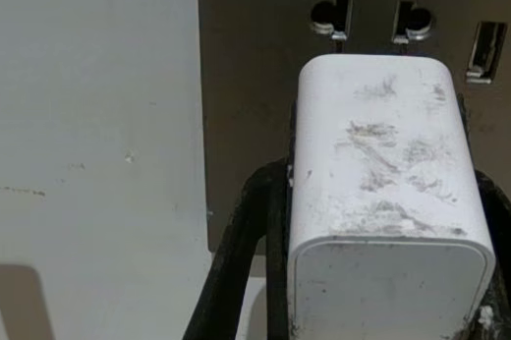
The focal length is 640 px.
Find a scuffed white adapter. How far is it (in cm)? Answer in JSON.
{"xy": [382, 242], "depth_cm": 8.8}
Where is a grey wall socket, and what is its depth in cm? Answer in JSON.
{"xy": [255, 46], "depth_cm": 13.1}
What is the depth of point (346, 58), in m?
0.12
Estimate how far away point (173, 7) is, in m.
0.13
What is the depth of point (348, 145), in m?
0.10
